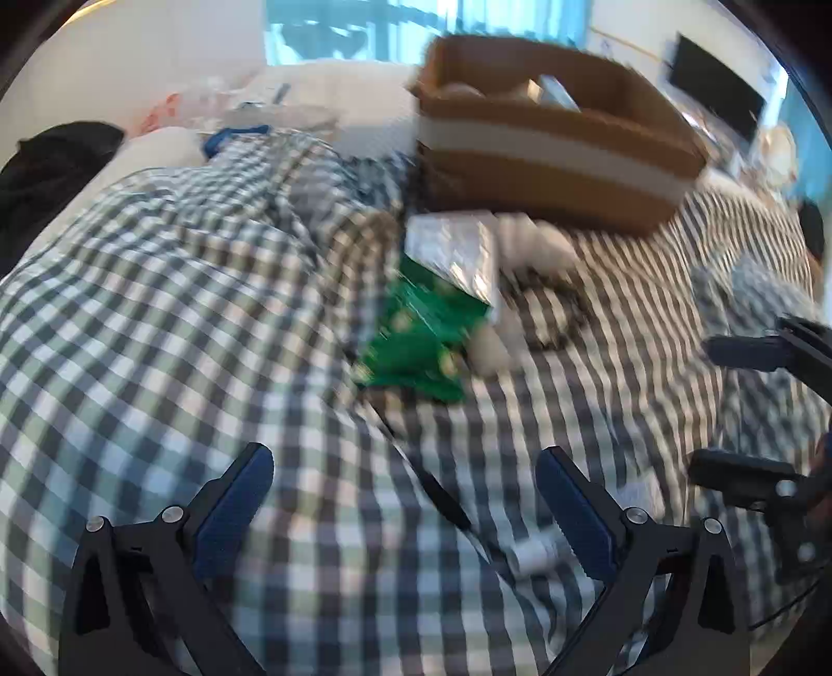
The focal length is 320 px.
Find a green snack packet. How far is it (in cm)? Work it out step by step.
Pixel: (443, 294)
Edges: (393, 288), (483, 319)
Size in the image = sqrt((483 - 393)^2 + (319 - 288)^2) = 95 px
Physical size ≈ 6.0 cm
Distance from the camera = focal length * physical size / size in the image = 320 * 6.0 / 95 = 20.2 cm
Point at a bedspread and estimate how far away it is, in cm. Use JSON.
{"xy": [203, 313], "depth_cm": 13.6}
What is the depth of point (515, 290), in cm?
23.1
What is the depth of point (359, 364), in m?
0.188
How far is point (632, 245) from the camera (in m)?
0.262
